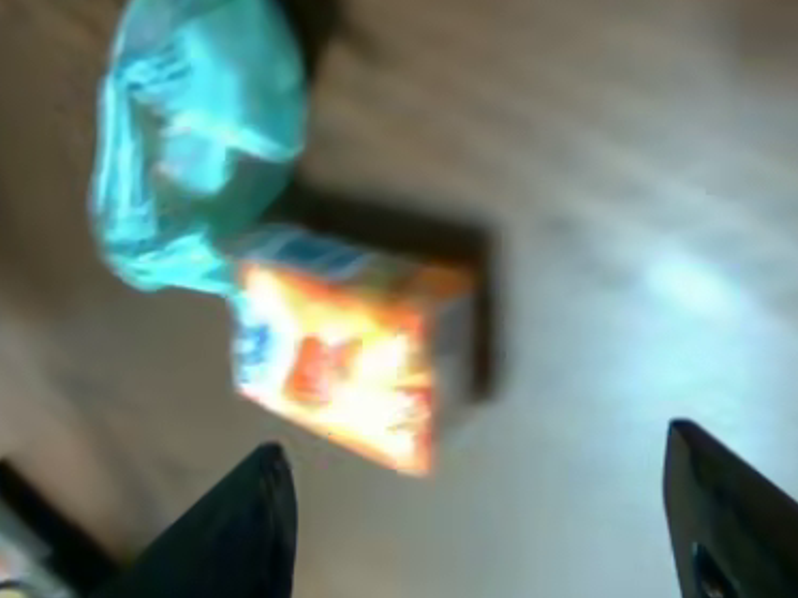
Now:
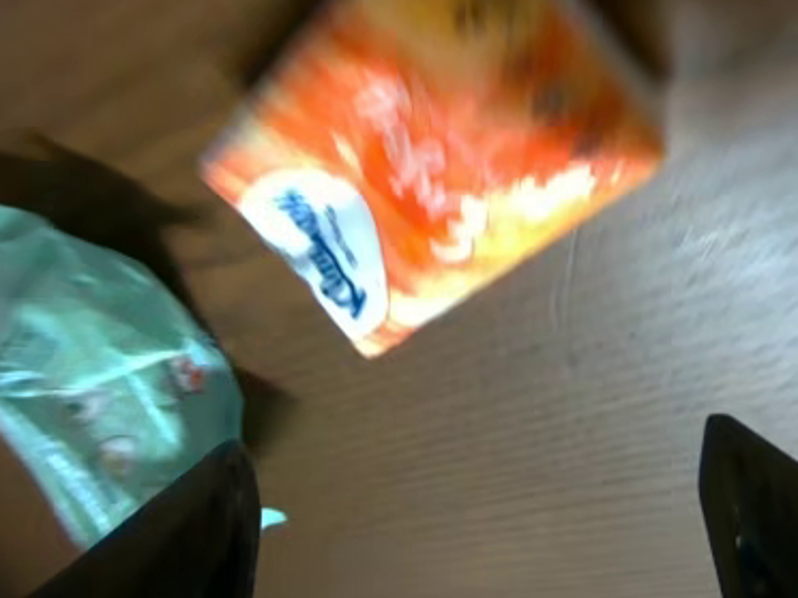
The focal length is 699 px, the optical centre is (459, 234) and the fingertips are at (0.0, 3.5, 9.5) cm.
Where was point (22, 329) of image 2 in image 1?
[176, 51]
